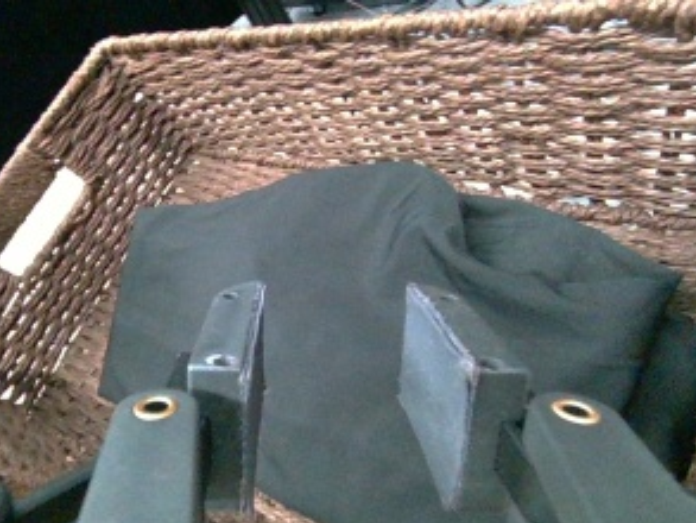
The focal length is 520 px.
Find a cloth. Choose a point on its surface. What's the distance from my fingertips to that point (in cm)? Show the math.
Where the fingertips would meet: pixel (322, 315), depth ≈ 11.2 cm
Cloth: pixel (343, 231), depth ≈ 25.4 cm
Forward = object depth - fingertip depth = 25.4 - 11.2 = 14.2 cm
Right of the fingertips ≈ 2.1 cm
Down from the fingertips ≈ -3.3 cm
Straight-line distance = √(forward² + right² + down²) = √(14.2² + 2.1² + (-3.3)²) = 14.7 cm
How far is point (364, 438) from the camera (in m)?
0.210
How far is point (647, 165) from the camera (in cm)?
21.7
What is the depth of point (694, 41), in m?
0.166
